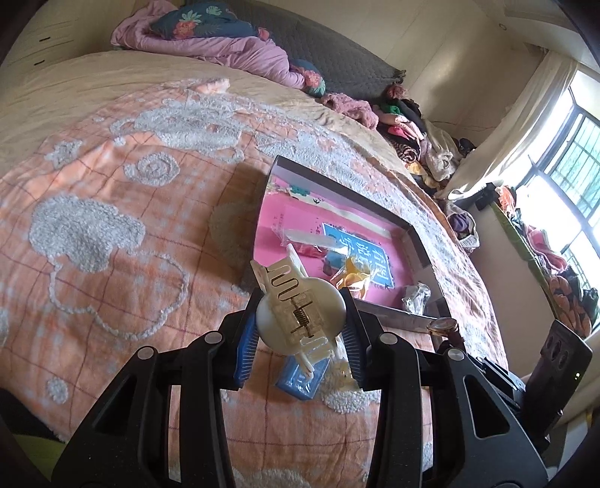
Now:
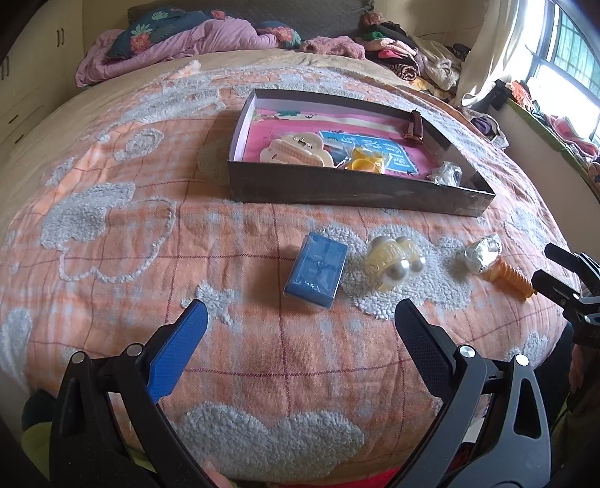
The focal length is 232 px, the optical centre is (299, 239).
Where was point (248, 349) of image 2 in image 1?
[239, 422]
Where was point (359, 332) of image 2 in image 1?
[321, 420]
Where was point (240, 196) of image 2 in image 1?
[249, 288]
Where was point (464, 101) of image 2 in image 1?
[450, 195]
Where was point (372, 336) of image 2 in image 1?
[329, 423]
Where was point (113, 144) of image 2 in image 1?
[127, 153]
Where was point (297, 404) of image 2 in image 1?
[269, 464]
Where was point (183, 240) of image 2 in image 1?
[192, 316]
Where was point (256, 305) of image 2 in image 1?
[249, 390]
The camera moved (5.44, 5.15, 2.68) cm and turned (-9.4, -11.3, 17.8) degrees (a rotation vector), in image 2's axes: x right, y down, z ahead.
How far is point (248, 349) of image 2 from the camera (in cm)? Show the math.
Same point in image 1: (239, 422)
Lens distortion: too large to triangulate
Depth by eye ≈ 12.7 cm
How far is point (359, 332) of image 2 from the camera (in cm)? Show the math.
Same point in image 1: (321, 420)
Lens distortion: too large to triangulate
Depth by eye ≈ 14.0 cm
